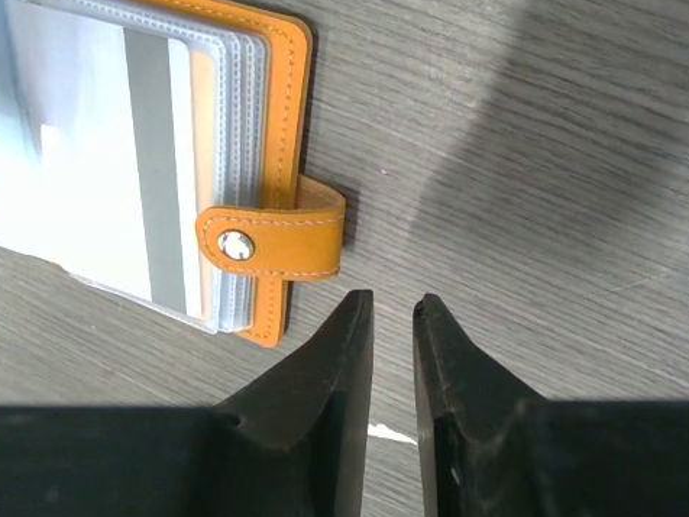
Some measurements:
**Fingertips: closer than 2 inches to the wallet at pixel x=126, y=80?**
No.

